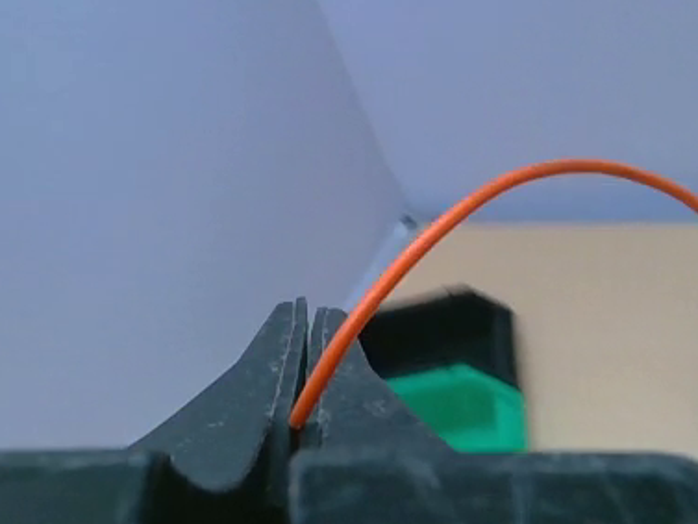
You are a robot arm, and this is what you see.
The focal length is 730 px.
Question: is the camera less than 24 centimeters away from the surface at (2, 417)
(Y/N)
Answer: N

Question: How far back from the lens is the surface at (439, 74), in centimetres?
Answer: Approximately 90.7 centimeters

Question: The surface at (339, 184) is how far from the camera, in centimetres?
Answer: Approximately 95.8 centimeters

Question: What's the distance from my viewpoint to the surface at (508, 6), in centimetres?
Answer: Approximately 80.1 centimeters

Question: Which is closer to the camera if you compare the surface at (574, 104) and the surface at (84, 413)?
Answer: The surface at (84, 413)

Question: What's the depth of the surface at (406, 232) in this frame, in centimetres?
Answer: Approximately 109.1 centimeters

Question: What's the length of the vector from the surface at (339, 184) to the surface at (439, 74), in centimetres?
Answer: Approximately 19.0 centimeters

